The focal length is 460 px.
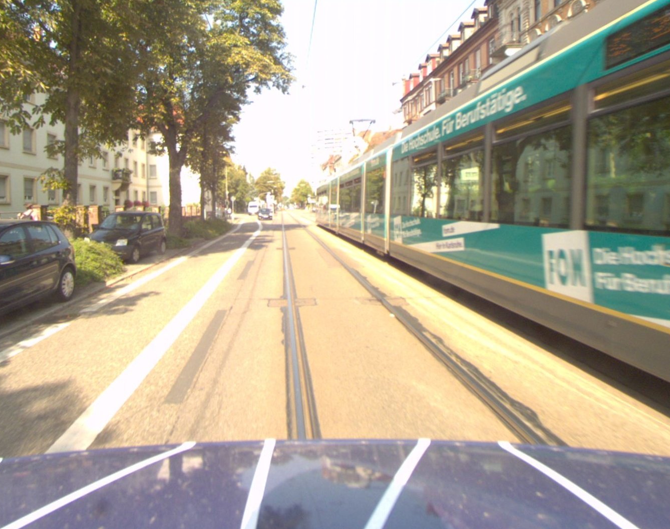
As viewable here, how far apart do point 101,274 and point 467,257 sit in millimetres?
7985

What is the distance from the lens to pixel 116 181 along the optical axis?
121ft

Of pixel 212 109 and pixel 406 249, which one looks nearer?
pixel 406 249

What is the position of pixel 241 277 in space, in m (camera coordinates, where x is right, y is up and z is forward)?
(-2.29, -0.29, 10.63)

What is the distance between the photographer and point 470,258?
21.4 feet

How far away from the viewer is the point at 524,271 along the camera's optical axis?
514cm

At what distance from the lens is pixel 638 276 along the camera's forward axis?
3.65 metres

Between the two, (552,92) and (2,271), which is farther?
(2,271)

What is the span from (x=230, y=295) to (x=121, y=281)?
3800 mm

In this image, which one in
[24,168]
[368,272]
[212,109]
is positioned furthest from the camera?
[24,168]

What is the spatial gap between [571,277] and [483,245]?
5.73 feet

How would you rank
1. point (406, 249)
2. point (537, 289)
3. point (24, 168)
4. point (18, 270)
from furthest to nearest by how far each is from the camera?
1. point (24, 168)
2. point (406, 249)
3. point (18, 270)
4. point (537, 289)

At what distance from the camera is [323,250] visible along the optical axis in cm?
1628

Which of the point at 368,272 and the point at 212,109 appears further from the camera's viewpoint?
the point at 212,109

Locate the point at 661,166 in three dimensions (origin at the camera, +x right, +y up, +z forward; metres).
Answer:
(2.15, 0.68, 3.36)

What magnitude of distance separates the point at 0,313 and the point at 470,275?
6425mm

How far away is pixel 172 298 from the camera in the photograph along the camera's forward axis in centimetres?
856

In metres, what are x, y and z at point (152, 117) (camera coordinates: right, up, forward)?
(-7.27, 5.76, 16.64)

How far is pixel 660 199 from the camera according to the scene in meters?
3.27

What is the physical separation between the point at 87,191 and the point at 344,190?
23.8 meters

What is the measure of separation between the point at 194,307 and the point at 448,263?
4245 mm

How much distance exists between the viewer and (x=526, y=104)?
499 centimetres

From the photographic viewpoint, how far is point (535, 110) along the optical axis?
15.8 feet
